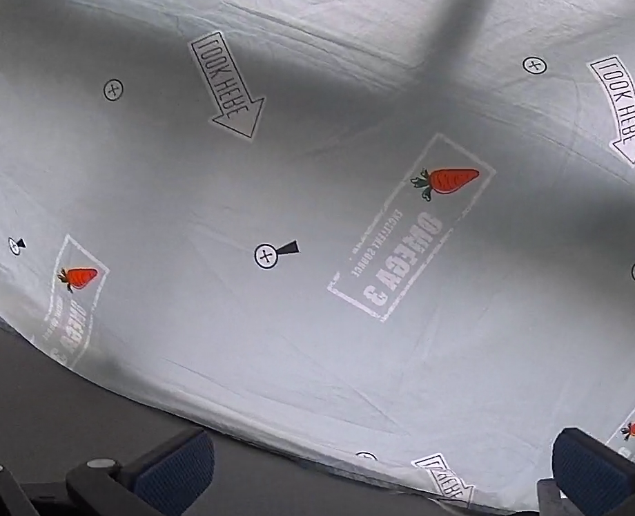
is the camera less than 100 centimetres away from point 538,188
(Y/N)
Y

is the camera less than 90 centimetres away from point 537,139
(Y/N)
Y

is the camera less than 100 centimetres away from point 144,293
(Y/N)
Y

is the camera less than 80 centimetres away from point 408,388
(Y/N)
Y

